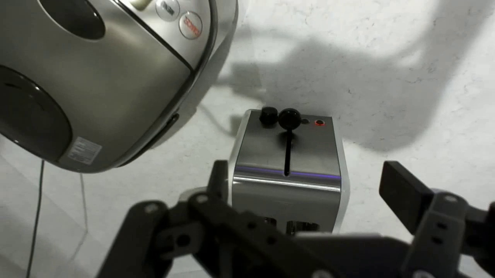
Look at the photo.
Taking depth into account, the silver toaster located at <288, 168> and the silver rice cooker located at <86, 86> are 24 centimetres apart.
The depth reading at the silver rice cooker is 27 centimetres.
